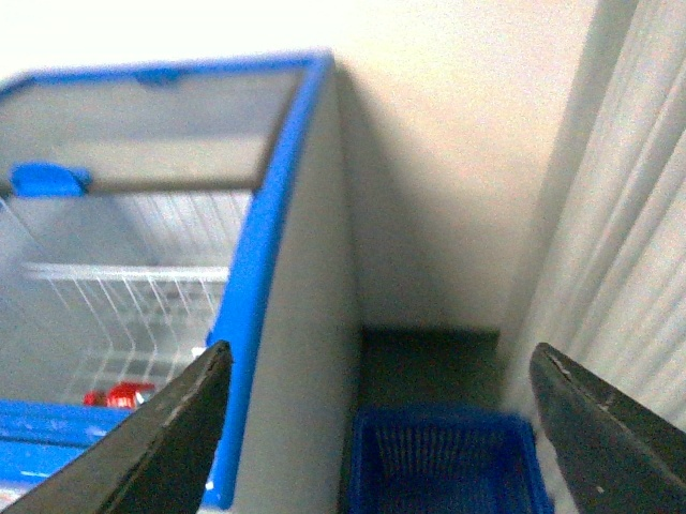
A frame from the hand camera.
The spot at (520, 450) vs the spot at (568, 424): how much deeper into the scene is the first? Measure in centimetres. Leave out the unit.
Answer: 67.2
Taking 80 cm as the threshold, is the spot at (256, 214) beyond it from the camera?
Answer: no
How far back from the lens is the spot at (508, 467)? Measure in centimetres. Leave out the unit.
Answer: 81.8
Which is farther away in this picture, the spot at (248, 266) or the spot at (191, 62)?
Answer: spot at (191, 62)
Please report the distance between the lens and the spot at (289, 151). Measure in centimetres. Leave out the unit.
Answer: 44.9
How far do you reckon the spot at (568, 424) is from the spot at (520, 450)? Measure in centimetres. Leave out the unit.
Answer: 78.6
